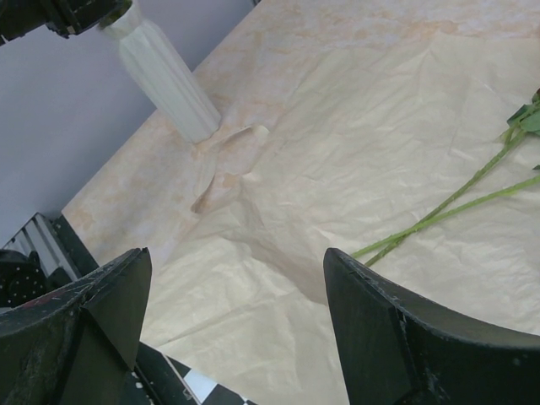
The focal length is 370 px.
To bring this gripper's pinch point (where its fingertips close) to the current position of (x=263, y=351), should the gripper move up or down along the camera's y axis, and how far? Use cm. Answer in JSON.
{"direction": "down", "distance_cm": 12.1}

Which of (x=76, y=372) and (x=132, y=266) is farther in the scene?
(x=132, y=266)

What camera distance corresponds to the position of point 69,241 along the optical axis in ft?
2.162

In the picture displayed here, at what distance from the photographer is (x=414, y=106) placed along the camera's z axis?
0.503m

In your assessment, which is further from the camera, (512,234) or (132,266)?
(512,234)

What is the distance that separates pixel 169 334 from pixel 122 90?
0.587 meters

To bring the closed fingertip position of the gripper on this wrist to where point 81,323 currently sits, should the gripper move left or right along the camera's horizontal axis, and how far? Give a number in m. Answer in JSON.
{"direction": "left", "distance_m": 0.030}

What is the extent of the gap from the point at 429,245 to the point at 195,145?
1.404ft

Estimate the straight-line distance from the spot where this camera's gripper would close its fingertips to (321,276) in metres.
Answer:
0.282

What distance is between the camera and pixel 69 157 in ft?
2.476

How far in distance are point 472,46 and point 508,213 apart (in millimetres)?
264

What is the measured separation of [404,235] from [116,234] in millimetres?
463

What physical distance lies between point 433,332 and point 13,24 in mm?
510

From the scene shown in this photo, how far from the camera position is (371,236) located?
42.9 cm

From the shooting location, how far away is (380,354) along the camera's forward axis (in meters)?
0.091

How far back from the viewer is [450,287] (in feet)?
1.194

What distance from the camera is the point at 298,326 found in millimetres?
354

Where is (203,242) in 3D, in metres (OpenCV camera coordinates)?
(-0.084, 0.050, 0.456)

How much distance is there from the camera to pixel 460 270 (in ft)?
1.210

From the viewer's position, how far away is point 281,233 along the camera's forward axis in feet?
1.551

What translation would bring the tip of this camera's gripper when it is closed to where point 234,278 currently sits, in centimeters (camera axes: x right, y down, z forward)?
(-2.6, 6.4, 26.4)

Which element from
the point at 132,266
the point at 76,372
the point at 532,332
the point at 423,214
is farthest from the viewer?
the point at 423,214

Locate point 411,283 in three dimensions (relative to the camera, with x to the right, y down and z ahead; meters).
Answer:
(0.144, 0.083, 0.382)

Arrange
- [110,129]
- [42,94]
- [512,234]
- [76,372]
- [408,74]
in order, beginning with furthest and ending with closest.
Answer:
[110,129]
[42,94]
[408,74]
[512,234]
[76,372]

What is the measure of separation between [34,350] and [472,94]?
0.536 m

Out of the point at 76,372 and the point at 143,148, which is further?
the point at 143,148

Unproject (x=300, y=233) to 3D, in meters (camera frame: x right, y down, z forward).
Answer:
(0.038, 0.039, 0.466)
